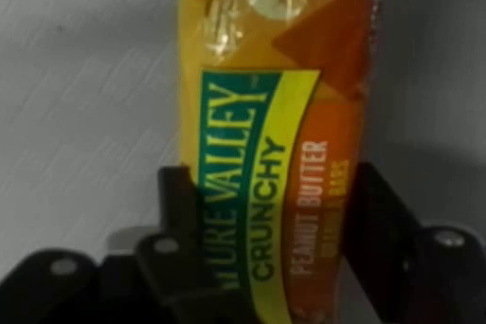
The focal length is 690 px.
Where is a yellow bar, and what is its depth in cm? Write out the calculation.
Pixel: (283, 115)
Edges: (180, 114), (361, 139)
Size in the image = sqrt((361 - 180)**2 + (139 - 114)**2) = 183 px
True size ~ 3.9 cm
Depth = focal length * true size / size in the image = 690 * 3.9 / 183 = 14.7 cm
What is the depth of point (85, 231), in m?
0.207
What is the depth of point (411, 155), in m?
0.197
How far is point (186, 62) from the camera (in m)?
0.147
